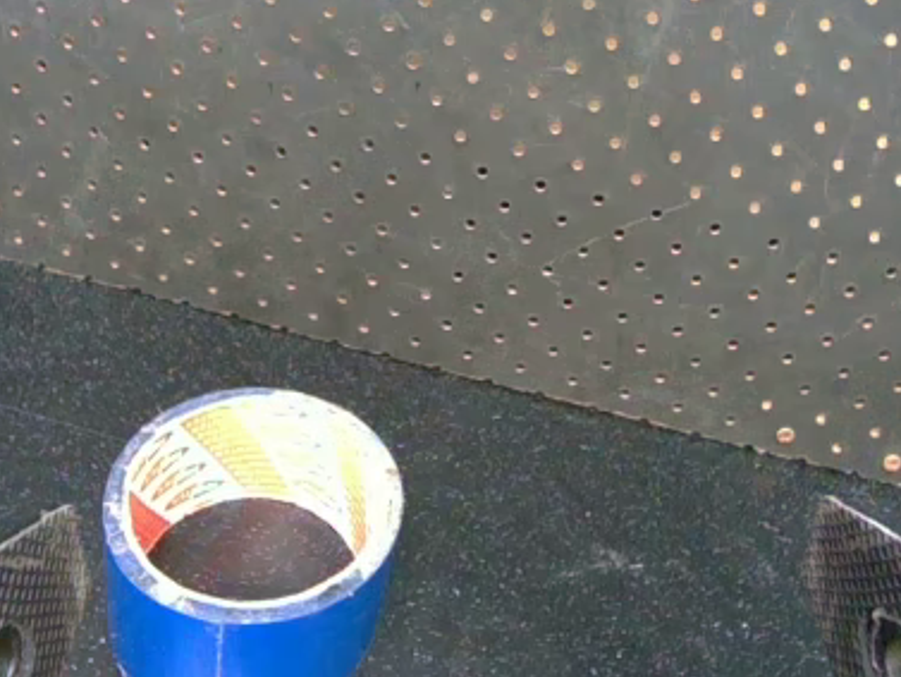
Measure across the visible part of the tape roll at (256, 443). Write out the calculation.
Physical size ≈ 7.8 cm
Edge pixels: (106, 543), (393, 543)
Apparent size = 393 − 106 = 287 px
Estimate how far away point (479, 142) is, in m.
0.333
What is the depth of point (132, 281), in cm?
39.0
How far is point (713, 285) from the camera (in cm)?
34.1
